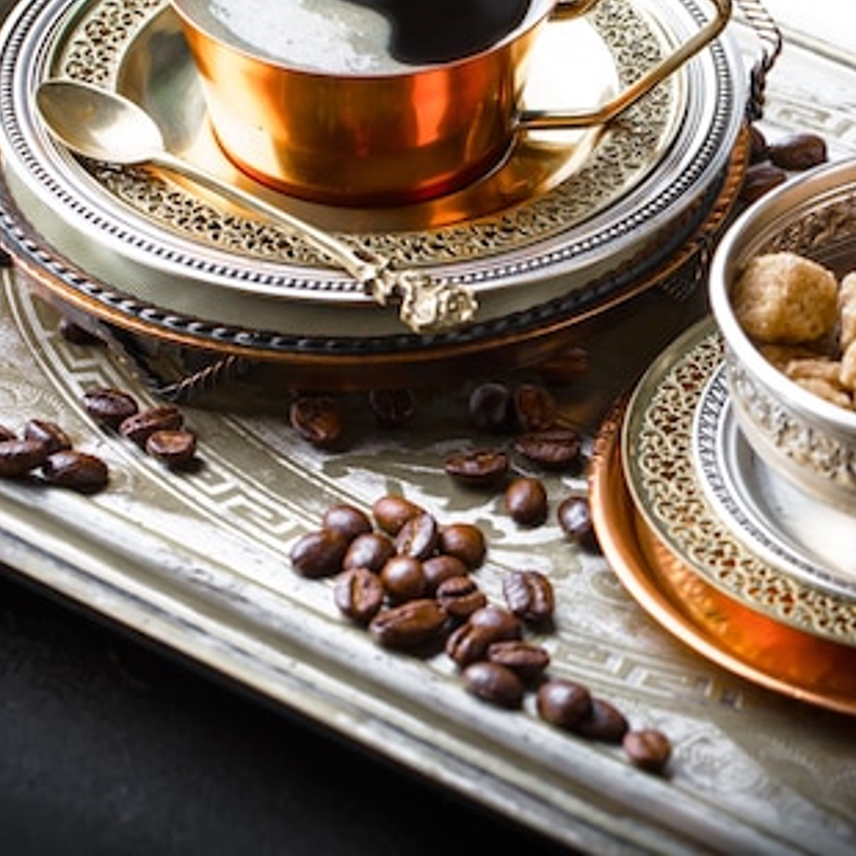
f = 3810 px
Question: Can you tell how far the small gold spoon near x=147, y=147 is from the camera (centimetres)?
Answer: 72.8 cm

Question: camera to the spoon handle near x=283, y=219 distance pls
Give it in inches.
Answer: 27.9 in

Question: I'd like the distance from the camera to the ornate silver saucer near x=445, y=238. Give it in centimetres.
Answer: 71.5 cm

